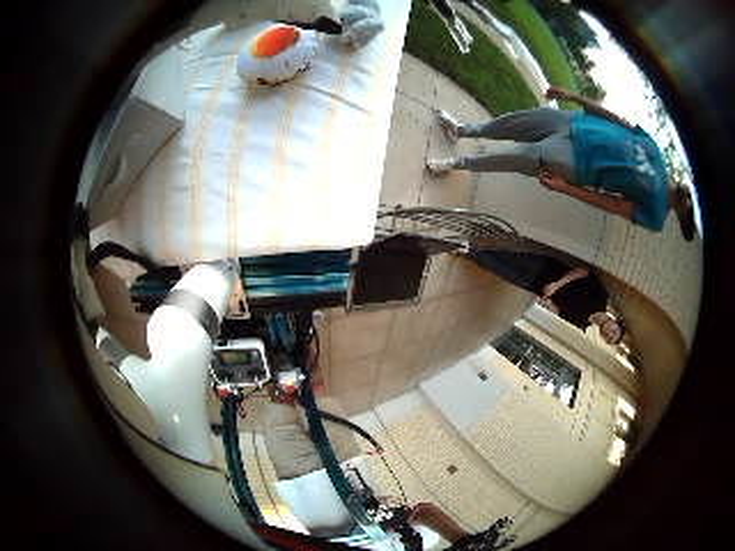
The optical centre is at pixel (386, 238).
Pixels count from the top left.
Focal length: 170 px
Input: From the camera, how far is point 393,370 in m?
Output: 1.9 m.
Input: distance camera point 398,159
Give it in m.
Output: 1.0 m.
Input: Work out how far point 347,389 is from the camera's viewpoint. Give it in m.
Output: 1.6 m.
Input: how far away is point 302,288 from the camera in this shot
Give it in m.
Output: 0.3 m.
